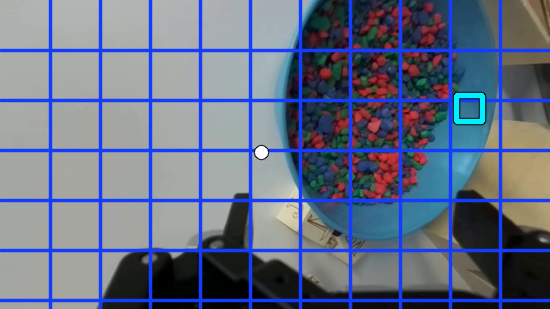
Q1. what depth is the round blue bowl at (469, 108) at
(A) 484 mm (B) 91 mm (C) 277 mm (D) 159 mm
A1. (C) 277 mm

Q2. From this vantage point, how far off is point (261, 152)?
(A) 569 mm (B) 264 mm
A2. (B) 264 mm

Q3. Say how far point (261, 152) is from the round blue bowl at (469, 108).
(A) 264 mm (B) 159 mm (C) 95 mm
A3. (B) 159 mm

